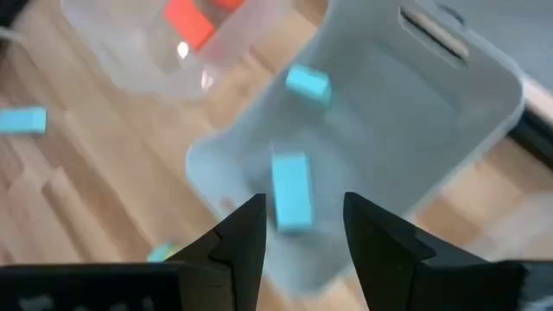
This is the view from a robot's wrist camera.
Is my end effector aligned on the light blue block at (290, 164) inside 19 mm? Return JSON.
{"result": false}
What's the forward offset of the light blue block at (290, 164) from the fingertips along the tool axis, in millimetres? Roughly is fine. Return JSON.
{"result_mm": 125}
